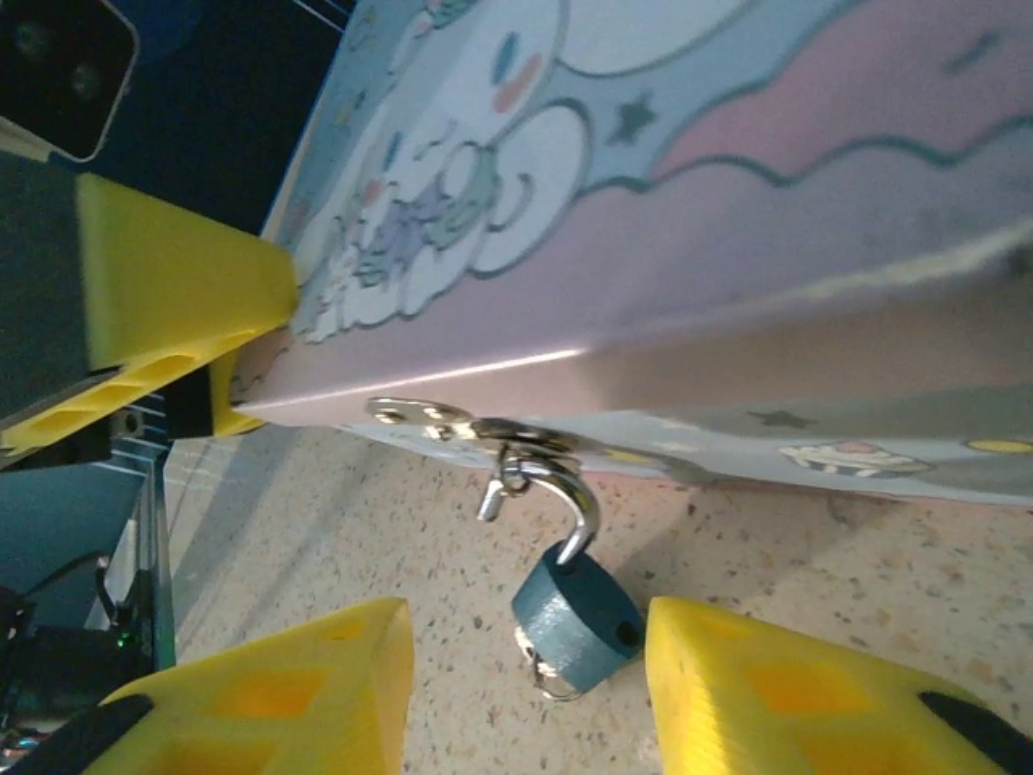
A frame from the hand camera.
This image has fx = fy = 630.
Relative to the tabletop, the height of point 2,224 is 12.3 cm.
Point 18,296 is 11.7 cm above the tabletop.
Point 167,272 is 9.8 cm above the tabletop.
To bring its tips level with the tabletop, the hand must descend 4.3 cm.
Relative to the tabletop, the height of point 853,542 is 0.0 cm.
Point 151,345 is 9.7 cm above the tabletop.
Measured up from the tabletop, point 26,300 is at 11.6 cm.
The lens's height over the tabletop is 10.7 cm.
